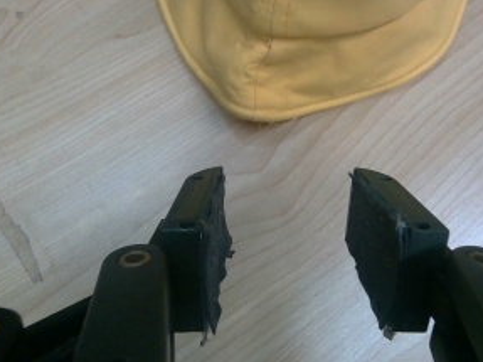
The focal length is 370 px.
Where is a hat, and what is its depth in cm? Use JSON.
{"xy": [295, 47], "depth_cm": 15.9}
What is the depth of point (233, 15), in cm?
15.9
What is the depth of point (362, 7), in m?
0.14
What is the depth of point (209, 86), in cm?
18.5
